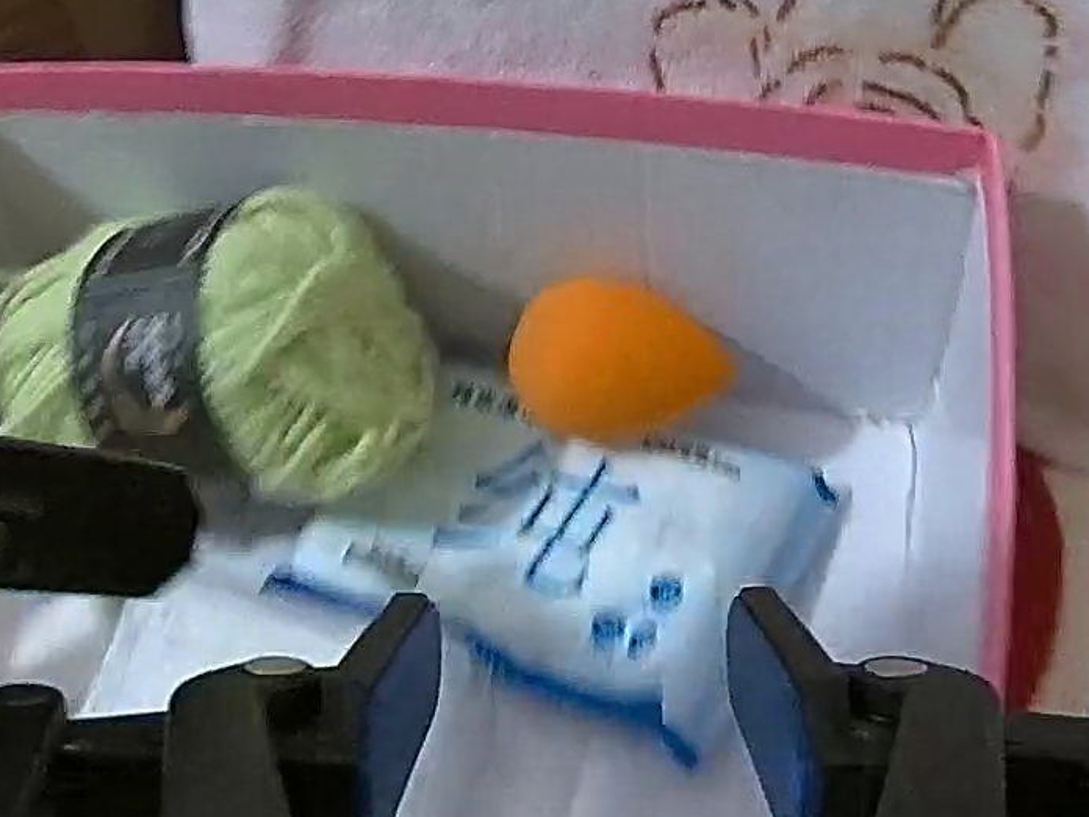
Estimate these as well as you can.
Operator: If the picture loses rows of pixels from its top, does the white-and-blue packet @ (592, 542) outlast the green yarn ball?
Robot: Yes
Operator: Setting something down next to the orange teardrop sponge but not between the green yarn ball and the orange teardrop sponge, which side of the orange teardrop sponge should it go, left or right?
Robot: Right
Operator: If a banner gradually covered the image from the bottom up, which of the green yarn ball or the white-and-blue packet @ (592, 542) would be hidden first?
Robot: The white-and-blue packet
